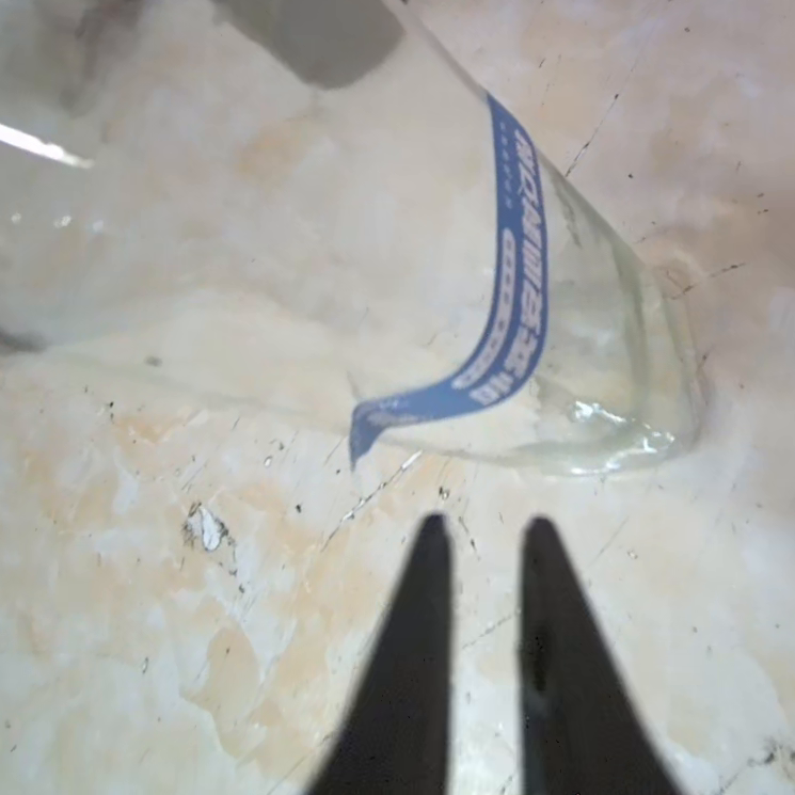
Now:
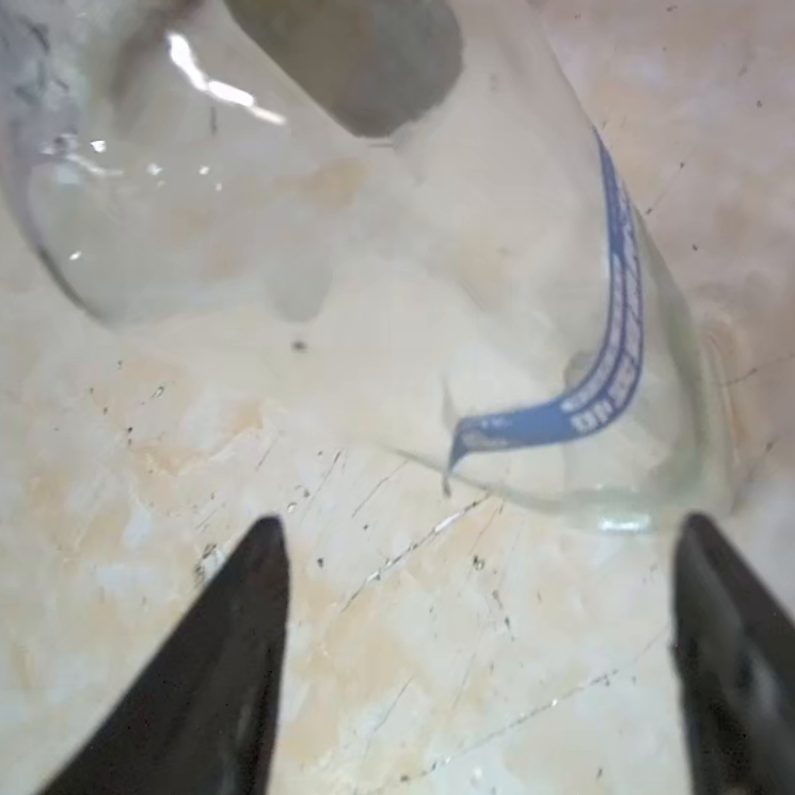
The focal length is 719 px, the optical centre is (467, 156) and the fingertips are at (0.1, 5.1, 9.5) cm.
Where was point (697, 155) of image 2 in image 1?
[630, 85]
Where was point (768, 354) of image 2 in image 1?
[704, 270]
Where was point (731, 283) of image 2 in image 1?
[666, 206]
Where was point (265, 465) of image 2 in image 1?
[240, 425]
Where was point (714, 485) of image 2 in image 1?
[668, 415]
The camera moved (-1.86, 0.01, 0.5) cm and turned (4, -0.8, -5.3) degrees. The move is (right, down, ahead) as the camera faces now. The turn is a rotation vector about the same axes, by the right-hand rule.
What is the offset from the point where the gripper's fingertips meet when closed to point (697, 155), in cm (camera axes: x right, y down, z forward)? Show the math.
Same point in image 1: (630, 85)
Lens distortion: small
Corrected for the turn = (630, 85) rotated by (-4, 0.8, 5.3) degrees = (644, 151)
Shift in x = 644 − 697 = -53 px
Pixels from centre = 644 − 467 = 177 px
Depth = (focal length × move right − pixels from centre × move ahead) / shift = (719 × (-1.86) − 177 × 0.5) / (-53) = (-1337.34 − 88.5) / (-53) = -1425.84 / (-53) = 26.9 cm
Right of the camera = (x − centre x) × depth / focal length = (697 − 467) × 26.9 / 719 = 8.6 cm
Down from the camera = (y − centre y) × depth / focal length = (155 − 156) × 26.9 / 719 = 0.0 cm
From the fingertips = (right, down, depth) − fingertips = (8.6, 0.0, 26.9) − (0.1, 5.1, 9.5) = (8.5, -5.1, 17.4) cm
Between the fingers? no
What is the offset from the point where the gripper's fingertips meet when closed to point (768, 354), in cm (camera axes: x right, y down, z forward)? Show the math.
Same point in image 1: (704, 270)
Lens distortion: small
Corrected for the turn = (704, 270) rotated by (-4, 0.8, 5.3) degrees = (705, 345)
Shift in x = 705 − 768 = -63 px
Pixels from centre = 705 − 467 = 238 px
Depth = (focal length × move right − pixels from centre × move ahead) / shift = (719 × (-1.86) − 238 × 0.5) / (-63) = (-1337.34 − 119) / (-63) = -1456.34 / (-63) = 23.1 cm
Right of the camera ≈ 9.7 cm
Down from the camera ≈ 6.0 cm
From the fingertips = (right, down, depth) − fingertips = (9.7, 6.0, 23.1) − (0.1, 5.1, 9.5) = (9.6, 0.9, 13.6) cm
Between the fingers? no
